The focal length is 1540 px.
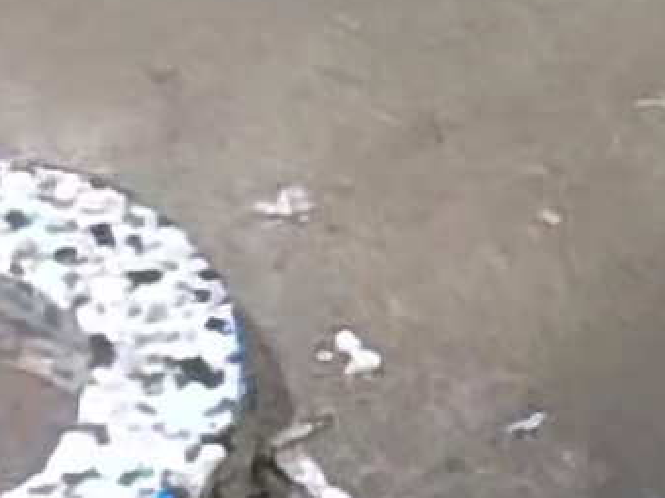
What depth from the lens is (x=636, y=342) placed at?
93.3 cm

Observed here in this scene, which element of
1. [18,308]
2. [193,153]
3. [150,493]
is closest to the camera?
[150,493]

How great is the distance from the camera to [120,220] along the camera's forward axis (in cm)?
86.0

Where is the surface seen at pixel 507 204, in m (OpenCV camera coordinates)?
(0.114, -0.029, 1.011)

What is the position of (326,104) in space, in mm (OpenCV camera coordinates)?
(-3, -99, 1088)

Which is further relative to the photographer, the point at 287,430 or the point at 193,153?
the point at 193,153

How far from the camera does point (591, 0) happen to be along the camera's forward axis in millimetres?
1207

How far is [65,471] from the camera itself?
2.472 feet

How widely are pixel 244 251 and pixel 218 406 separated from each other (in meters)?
0.217

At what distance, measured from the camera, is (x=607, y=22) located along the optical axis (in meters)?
1.186

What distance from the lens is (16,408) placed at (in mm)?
894

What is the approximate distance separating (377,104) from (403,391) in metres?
0.259

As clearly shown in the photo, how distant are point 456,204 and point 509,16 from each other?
0.236 m

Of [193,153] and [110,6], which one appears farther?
[110,6]

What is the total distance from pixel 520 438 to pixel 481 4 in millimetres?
428

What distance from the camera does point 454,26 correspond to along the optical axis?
1.168 metres

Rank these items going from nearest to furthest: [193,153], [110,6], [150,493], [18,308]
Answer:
[150,493]
[18,308]
[193,153]
[110,6]

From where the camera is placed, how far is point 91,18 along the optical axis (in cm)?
117.0

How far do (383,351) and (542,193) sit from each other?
0.178m

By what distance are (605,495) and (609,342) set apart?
12.2cm

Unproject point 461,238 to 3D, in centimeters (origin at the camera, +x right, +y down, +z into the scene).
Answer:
(8.3, -0.7, 99.0)

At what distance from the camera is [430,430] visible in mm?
888

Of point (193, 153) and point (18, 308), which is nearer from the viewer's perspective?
point (18, 308)
